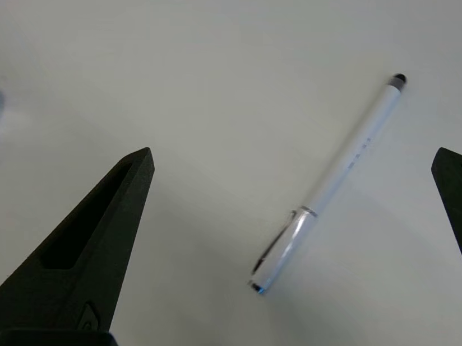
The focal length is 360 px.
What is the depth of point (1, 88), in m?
0.220
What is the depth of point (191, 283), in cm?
19.1
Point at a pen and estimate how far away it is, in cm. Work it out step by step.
Pixel: (329, 187)
Opposite edges: (253, 288), (404, 76)
Span in pixels = √((404 − 253)² + (288 − 76)²) = 260 px
Real span ≈ 15.7 cm
Distance = focal length × real span ÷ span in pixels = 360 × 15.7 ÷ 260 = 21.7 cm
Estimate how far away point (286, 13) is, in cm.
23.8
